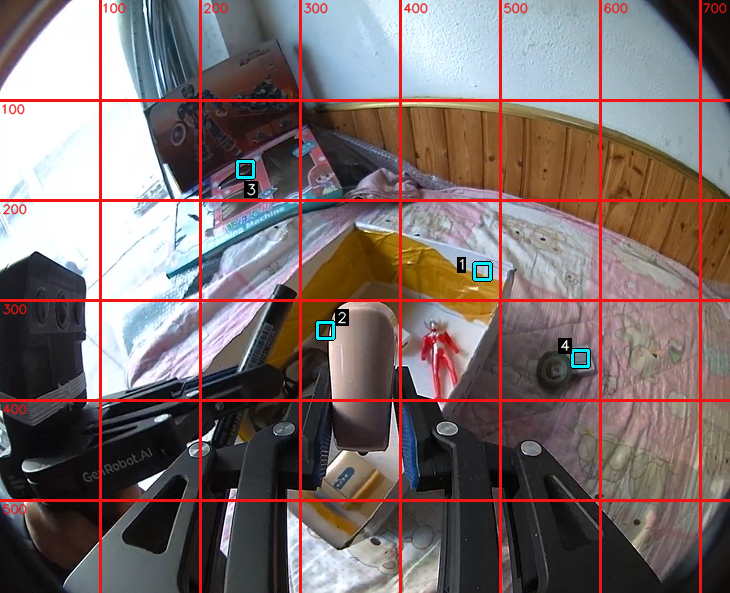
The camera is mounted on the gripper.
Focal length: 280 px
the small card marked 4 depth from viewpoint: 280 mm
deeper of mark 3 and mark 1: mark 3
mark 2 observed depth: 391 mm
